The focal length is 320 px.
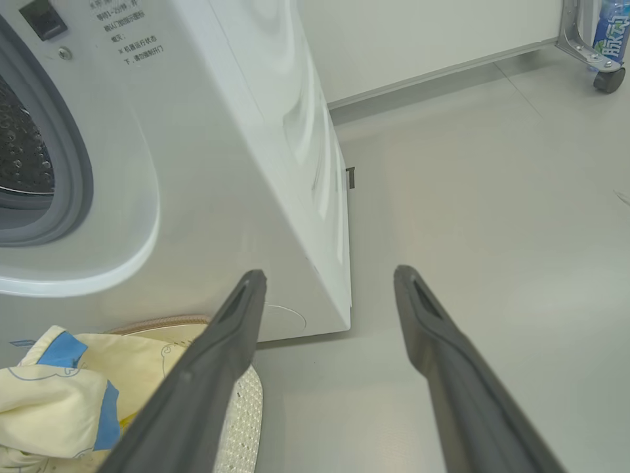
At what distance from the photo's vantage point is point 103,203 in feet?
1.086

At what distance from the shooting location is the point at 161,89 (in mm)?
222

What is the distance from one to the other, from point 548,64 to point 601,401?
0.817 metres

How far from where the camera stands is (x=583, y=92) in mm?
667

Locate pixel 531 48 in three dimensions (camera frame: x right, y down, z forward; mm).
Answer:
(517, -448, 739)

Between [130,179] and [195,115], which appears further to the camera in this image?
[130,179]

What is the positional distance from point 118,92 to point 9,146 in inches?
7.61

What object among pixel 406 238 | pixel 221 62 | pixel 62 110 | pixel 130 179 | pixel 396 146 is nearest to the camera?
pixel 221 62

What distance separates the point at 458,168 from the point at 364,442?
20.43 inches

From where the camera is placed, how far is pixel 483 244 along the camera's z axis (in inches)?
20.19

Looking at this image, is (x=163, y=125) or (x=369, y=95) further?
(x=369, y=95)

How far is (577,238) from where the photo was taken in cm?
46.2

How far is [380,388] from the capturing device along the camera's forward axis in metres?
0.422

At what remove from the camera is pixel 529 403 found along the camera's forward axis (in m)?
0.353

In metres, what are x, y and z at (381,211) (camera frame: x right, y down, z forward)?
(0.132, -0.050, 0.640)

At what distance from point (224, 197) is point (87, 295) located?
271mm

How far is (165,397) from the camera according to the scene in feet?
0.215

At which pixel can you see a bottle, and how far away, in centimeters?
[613, 27], 63.1 centimeters
